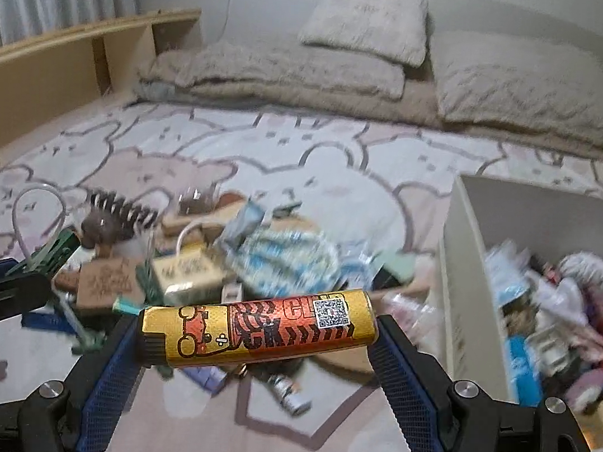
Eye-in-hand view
Suppose you stand behind the camera facing the same way. Which shoulder, left or right, is the pillows at (530, 90) farther from?

left

Would it be wrong to say the part of the pillows at (530, 90) is in the left half of the picture?

yes

